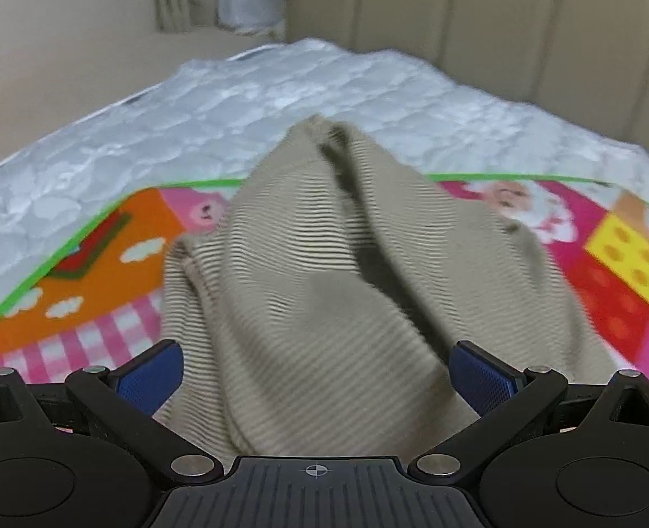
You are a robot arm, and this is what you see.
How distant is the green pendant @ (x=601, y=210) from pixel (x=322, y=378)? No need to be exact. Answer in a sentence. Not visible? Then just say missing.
missing

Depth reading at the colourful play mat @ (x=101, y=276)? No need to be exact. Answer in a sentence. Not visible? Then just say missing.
The colourful play mat @ (x=101, y=276) sits about 28 cm away.

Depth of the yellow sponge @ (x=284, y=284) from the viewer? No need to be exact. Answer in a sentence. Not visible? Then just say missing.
missing

